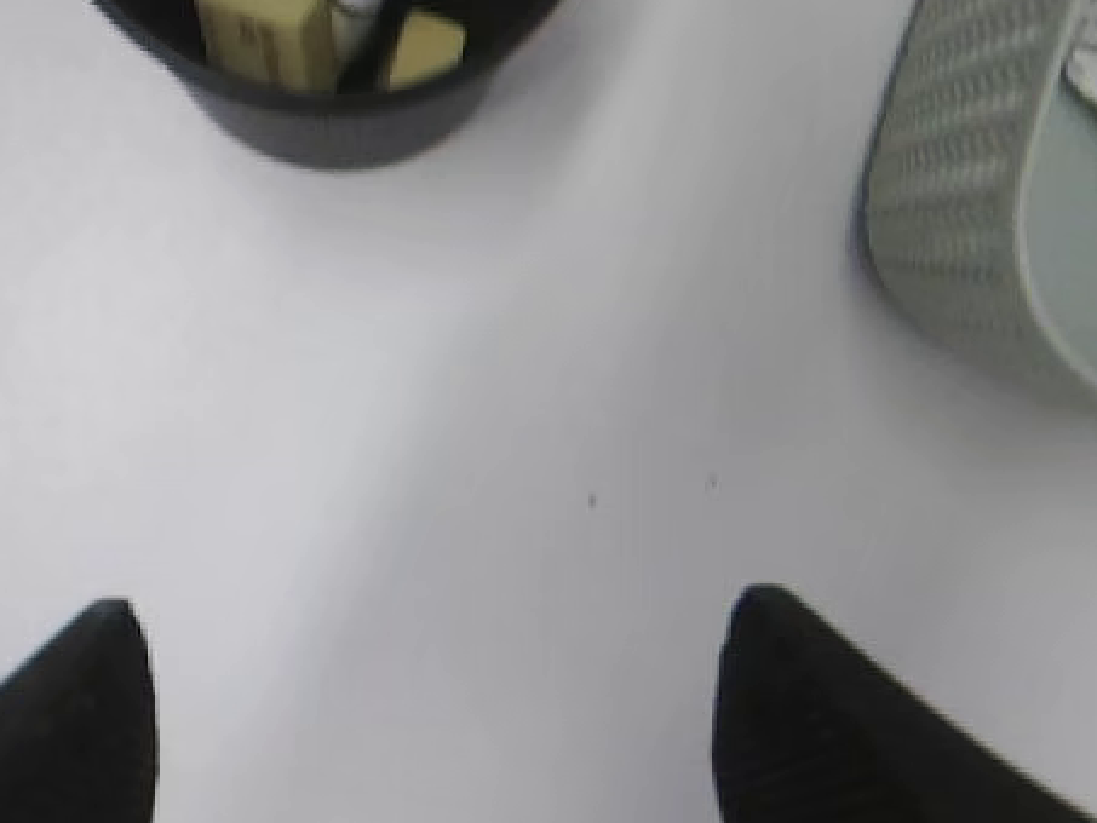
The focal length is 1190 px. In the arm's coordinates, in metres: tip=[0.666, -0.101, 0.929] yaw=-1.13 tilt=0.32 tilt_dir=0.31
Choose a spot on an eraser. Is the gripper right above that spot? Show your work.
Eraser: pixel (265, 15)
Spot straight below the gripper: (403, 471)
Gap right in the image: about -0.025 m
Gap up in the image: about 0.088 m
Image right, in the arm's axes = (cos(yaw), sin(yaw)) = (cos(-1.13), sin(-1.13)) = (0.427, -0.904)
Image up, in the arm's axes = (-sin(yaw), cos(yaw)) = (0.904, 0.427)
Move = gap right * image right + gap up * image up = -0.025 * (0.427, -0.904) + 0.088 * (0.904, 0.427) = (0.069, 0.060) m
New position = tip + move = (0.666, -0.101) + (0.069, 0.060) = (0.735, -0.041) m
Distance to move = sqrt(0.069^2 + 0.060^2) = 0.091 m
Lined up (within 0.02 m)? 0.091 >= 0.02, so no
